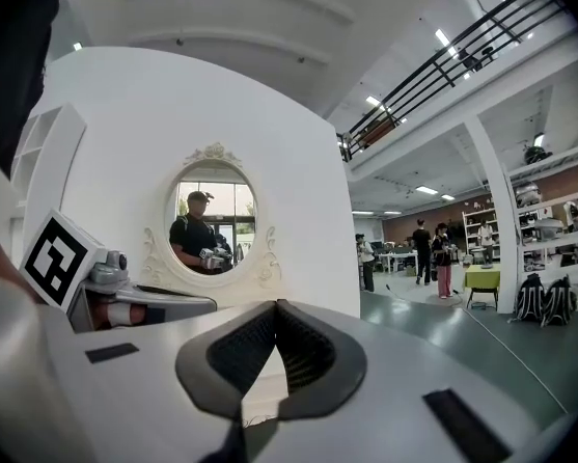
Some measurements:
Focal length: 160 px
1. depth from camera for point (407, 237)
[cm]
480.9 cm
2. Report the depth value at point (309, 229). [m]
0.893 m
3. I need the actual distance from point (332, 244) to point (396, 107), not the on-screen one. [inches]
137.9 in
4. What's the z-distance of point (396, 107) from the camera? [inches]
91.7 in
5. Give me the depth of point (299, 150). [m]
0.956 m
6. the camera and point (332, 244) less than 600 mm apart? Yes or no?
no
